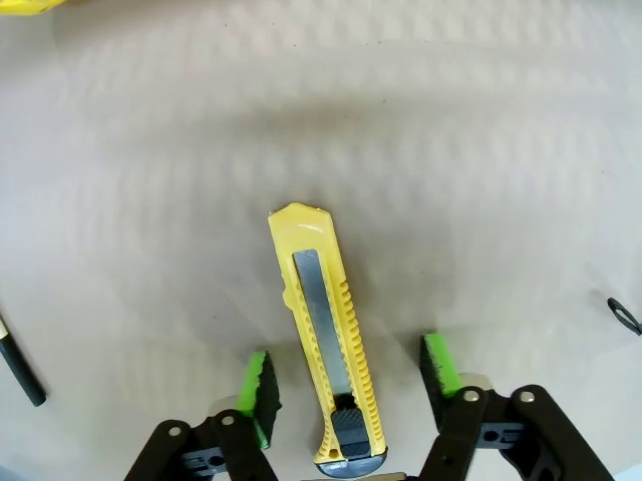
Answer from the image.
(1) I'm wondering how far the spot at <178, 263> is from the spot at <374, 116>.
(A) 15.7 centimeters (B) 9.7 centimeters
Solution: B
(2) what is distance between the spot at <261, 334> and the yellow-and-black utility knife @ <326, 371>
(A) 6.3 centimeters (B) 12.3 centimeters (C) 3.2 centimeters (D) 1.6 centimeters
Solution: C
(3) Out of the spot at <225, 436> and the yellow-and-black utility knife @ <326, 371>, which one is the farther away?
(A) the spot at <225, 436> (B) the yellow-and-black utility knife @ <326, 371>
Solution: B
(4) Need to know the nearer one: the spot at <404, 303> or the spot at <374, 116>.
(A) the spot at <404, 303> (B) the spot at <374, 116>
Solution: B
(5) Estimate how far from the lens the spot at <355, 362> is.
(A) 14.2 centimeters (B) 8.7 centimeters (C) 5.3 centimeters (D) 23.3 centimeters
Solution: A
(6) Taking depth into account, what's the distance between the spot at <225, 436> and the spot at <355, 362>?
(A) 30.8 centimeters (B) 11.3 centimeters (C) 6.8 centimeters (D) 18.6 centimeters
Solution: C
(7) In this picture, how far from the camera is the spot at <378, 448>?
(A) 15.7 centimeters (B) 9.3 centimeters (C) 5.5 centimeters
Solution: A
